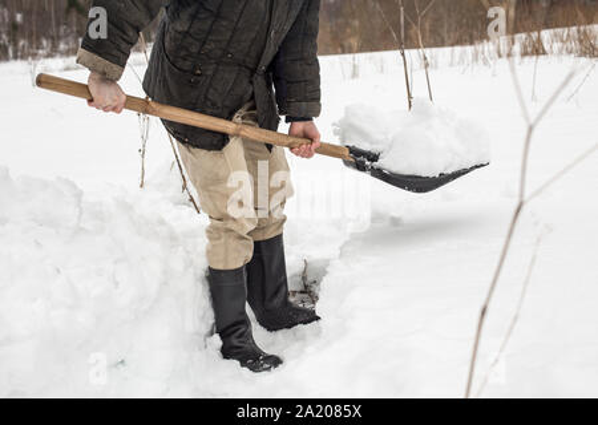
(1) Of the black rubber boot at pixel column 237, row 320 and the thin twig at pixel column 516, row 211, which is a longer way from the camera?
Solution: black rubber boot
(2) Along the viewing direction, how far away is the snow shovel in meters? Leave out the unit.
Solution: 2.29
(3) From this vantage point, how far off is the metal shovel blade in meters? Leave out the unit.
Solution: 2.68
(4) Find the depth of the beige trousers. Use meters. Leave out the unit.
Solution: 2.25
